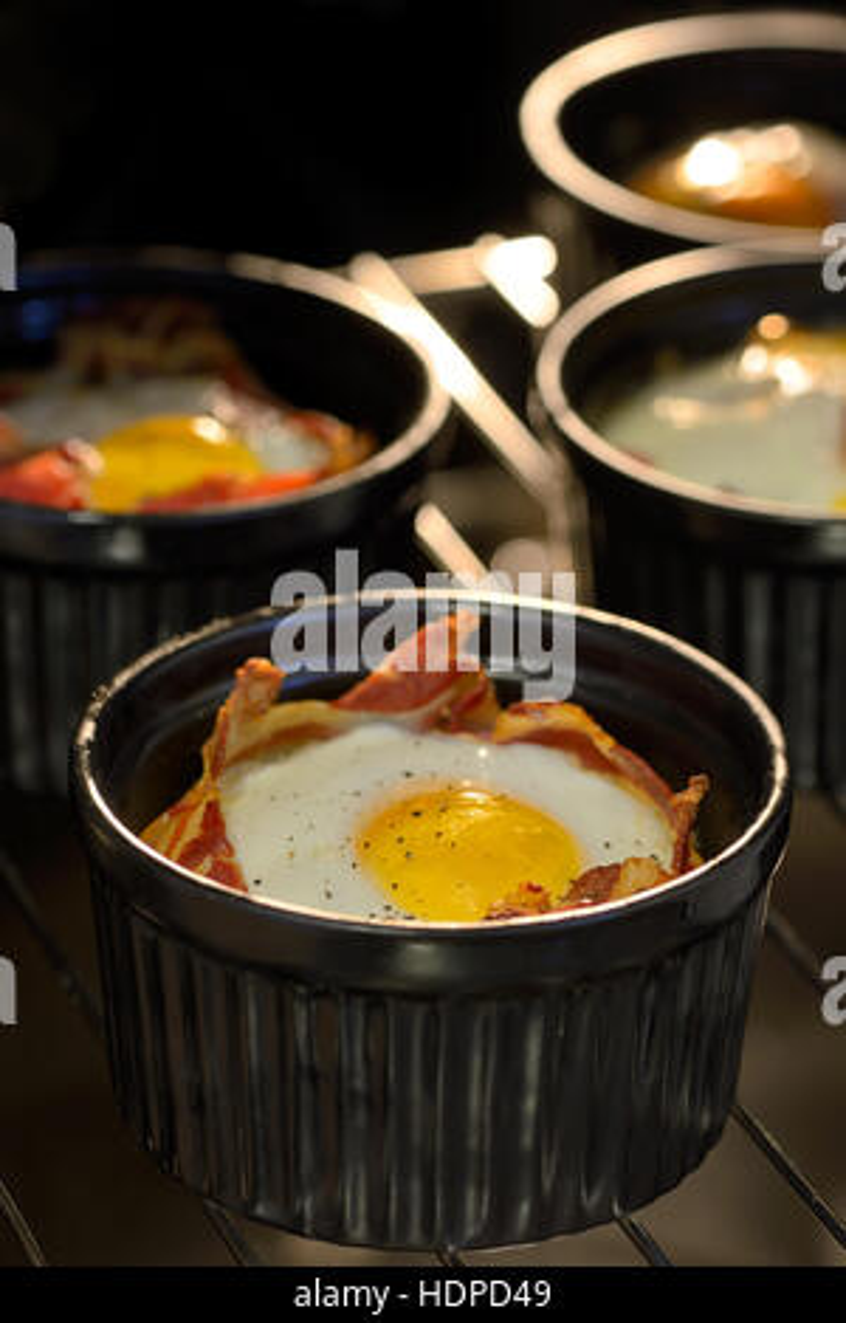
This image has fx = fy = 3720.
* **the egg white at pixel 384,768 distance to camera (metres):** 0.520
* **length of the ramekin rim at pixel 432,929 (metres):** 0.093
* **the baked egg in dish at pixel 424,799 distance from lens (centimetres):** 51.0
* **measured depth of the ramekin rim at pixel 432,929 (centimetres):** 45.7
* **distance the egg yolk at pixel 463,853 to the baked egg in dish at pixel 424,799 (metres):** 0.017
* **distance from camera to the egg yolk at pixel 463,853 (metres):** 0.496
